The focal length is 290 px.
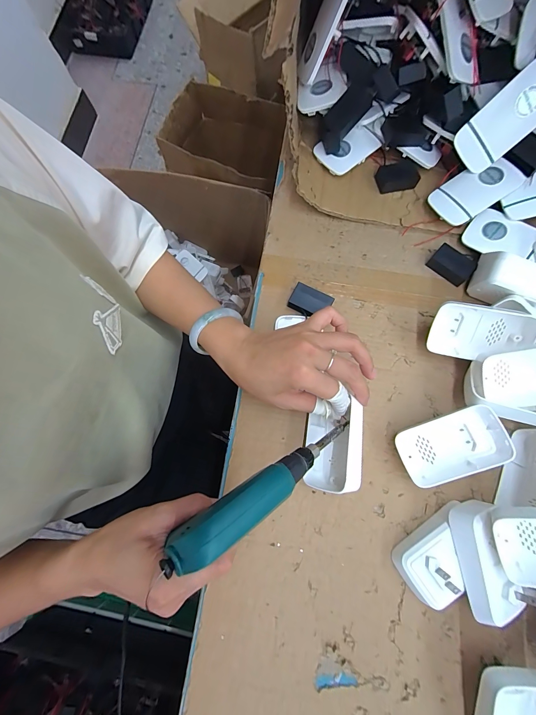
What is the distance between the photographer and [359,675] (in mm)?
277

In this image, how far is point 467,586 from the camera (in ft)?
0.881

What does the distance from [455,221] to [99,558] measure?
1.646 feet

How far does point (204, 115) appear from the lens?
1070 millimetres

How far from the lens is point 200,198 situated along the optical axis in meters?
0.930

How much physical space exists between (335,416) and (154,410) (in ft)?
0.675

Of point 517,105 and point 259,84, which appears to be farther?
point 259,84

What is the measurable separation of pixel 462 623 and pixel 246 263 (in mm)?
1153

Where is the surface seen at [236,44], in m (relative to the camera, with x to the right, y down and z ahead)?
(-0.108, -1.088, 1.023)

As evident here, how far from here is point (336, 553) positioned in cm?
30.1

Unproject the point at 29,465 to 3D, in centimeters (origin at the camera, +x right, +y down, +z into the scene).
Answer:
(-16.3, 7.4, 20.2)

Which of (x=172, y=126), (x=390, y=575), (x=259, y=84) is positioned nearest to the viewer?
(x=390, y=575)

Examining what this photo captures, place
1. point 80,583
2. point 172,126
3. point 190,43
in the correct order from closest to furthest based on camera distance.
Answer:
point 80,583 → point 172,126 → point 190,43

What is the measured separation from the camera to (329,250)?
38.3 centimetres

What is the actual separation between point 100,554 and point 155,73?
2.054 m

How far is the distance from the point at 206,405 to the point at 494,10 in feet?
1.891

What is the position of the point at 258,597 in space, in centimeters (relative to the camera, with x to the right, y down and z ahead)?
(-1.0, 23.6, 29.0)

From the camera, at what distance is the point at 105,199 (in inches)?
10.81

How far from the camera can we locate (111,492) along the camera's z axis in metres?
0.374

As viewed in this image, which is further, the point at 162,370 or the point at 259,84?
the point at 259,84

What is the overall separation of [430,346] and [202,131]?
48.63 inches

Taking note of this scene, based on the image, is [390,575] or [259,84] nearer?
[390,575]

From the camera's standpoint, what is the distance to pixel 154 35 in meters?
1.539
